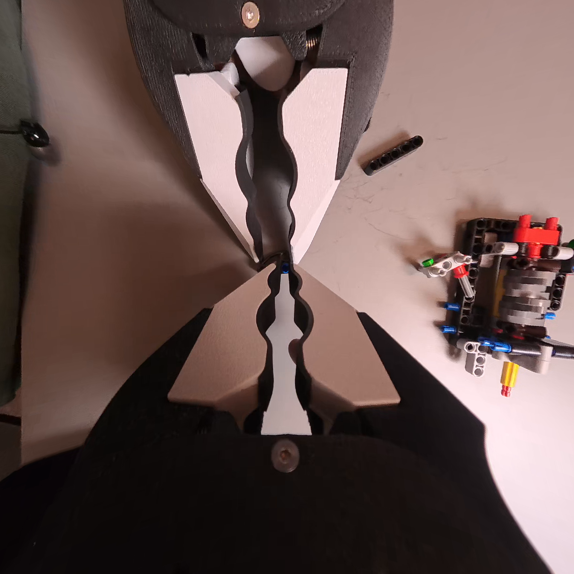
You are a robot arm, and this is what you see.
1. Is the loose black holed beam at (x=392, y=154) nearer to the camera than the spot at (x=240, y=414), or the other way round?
the spot at (x=240, y=414)
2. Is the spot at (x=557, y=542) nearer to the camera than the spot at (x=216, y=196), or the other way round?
the spot at (x=216, y=196)
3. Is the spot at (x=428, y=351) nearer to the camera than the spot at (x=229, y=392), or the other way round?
the spot at (x=229, y=392)
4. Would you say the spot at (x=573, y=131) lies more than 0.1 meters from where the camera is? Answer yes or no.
yes
